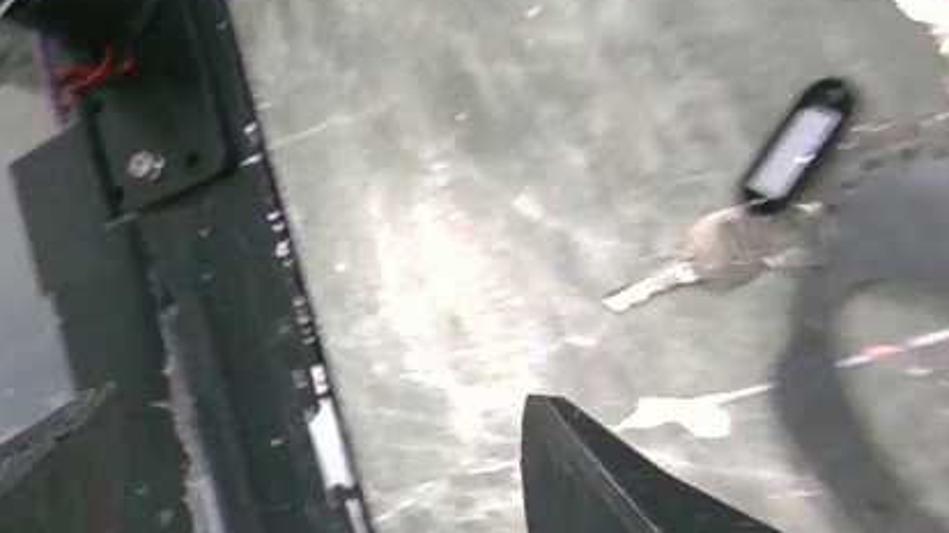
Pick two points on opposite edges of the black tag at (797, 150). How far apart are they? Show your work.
Actual span ≈ 4.8 cm
Edges: (754, 211), (846, 82)
Apparent span = sqrt((846 - 754)^2 + (211 - 82)^2) = 158 px
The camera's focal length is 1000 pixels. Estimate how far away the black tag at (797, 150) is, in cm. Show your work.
Depth = focal length * actual span / apparent span = 1000 * 4.8 / 158 = 30.4 cm
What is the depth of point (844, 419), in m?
0.31
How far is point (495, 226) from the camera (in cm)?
36.3
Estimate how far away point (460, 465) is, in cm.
36.6
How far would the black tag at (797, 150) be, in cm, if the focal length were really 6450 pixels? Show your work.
Depth = focal length * actual span / apparent span = 6450 * 4.8 / 158 = 195.9 cm
